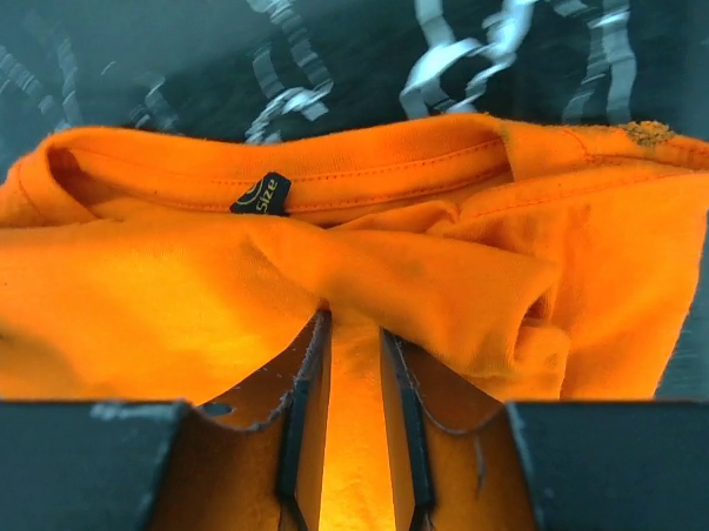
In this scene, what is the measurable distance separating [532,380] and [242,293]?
0.271ft

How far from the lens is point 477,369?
11.3cm

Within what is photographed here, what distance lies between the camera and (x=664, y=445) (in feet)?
0.10

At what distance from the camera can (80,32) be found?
5.77 inches

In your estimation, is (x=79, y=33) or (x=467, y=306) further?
(x=79, y=33)

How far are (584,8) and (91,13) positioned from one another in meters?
0.14

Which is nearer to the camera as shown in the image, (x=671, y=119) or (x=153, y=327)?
(x=671, y=119)

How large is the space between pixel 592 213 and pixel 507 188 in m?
0.02

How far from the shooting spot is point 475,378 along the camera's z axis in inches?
4.64

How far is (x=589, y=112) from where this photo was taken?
0.12 meters

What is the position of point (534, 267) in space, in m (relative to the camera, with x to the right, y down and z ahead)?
(0.044, 0.000, 0.112)

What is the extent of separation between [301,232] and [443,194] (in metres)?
0.04

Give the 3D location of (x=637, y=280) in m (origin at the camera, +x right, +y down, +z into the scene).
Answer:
(0.073, 0.004, 0.117)

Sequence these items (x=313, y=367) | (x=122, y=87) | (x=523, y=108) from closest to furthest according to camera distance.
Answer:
(x=313, y=367)
(x=523, y=108)
(x=122, y=87)

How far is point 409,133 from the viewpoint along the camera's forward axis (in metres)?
0.13

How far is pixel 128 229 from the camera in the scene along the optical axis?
13.3cm

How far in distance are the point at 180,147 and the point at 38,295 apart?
0.06m

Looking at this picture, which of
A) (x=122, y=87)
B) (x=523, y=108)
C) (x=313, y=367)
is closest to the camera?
(x=313, y=367)

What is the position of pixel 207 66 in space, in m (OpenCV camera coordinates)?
(-0.045, -0.062, 0.142)

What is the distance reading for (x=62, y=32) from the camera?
148 mm

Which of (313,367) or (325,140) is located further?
(325,140)

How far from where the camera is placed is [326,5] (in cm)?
12.9

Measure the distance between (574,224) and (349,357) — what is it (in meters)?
0.07
